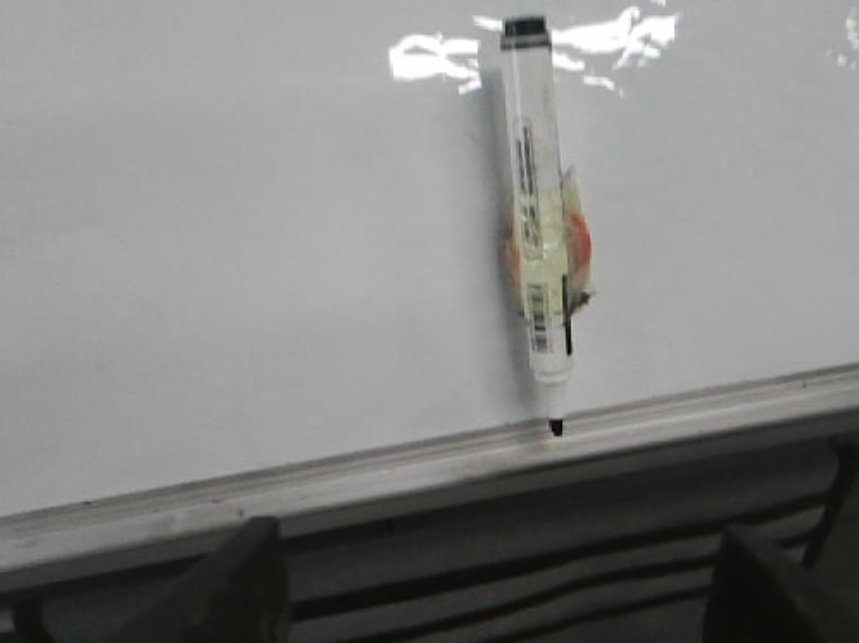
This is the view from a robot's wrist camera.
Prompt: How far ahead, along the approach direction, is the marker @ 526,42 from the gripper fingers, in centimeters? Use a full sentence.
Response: The forward offset of the marker @ 526,42 from the gripper's fingertips along the gripper's pointing direction is 16.3 centimeters.

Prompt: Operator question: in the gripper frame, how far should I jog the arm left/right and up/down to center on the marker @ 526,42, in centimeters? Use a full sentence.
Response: Aligning the claw with the marker @ 526,42 in the gripper's own frame takes 1.0 centimeters right and 6.6 centimeters up.

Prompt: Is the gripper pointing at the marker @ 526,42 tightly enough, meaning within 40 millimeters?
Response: No

